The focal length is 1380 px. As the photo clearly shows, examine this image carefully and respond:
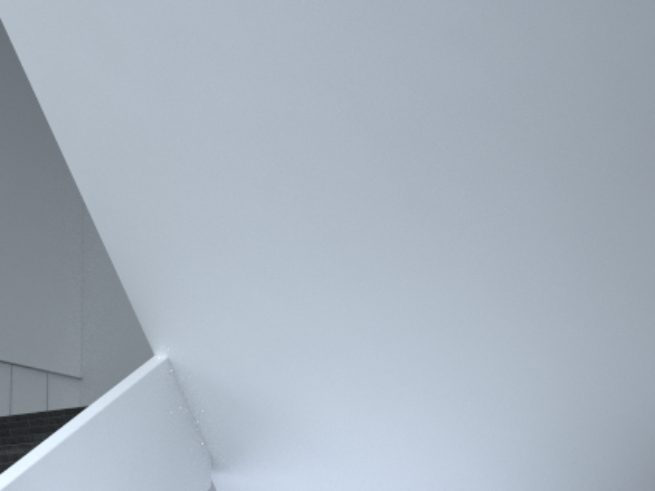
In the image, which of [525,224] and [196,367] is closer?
[525,224]

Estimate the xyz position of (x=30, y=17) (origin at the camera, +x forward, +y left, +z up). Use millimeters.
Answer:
(13271, 2858, 2188)

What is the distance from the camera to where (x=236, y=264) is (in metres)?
14.3

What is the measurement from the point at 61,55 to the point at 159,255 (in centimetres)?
267

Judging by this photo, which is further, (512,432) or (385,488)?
(385,488)

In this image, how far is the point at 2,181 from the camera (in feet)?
78.3

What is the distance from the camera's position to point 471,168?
1133 cm

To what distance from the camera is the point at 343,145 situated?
12.0 metres

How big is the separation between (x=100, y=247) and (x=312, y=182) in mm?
13777

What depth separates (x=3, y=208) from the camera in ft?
78.1

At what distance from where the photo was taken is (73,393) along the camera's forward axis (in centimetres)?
2518

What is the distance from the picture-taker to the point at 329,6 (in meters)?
10.9

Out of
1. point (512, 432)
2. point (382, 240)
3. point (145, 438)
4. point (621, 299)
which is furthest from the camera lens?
point (145, 438)

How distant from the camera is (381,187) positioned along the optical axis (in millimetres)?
12123

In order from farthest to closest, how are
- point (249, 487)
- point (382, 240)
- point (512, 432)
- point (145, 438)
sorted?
1. point (249, 487)
2. point (145, 438)
3. point (512, 432)
4. point (382, 240)

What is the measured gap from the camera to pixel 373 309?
532 inches

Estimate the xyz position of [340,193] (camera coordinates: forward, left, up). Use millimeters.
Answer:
(12499, -108, 457)

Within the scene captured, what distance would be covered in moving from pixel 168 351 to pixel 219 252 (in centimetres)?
269

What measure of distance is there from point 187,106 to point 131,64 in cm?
66

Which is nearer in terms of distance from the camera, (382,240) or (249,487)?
(382,240)

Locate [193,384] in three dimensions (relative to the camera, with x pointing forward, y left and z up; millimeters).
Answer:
(16834, 1645, -1703)

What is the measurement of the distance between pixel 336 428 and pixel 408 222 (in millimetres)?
4056

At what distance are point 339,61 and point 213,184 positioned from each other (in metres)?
2.66
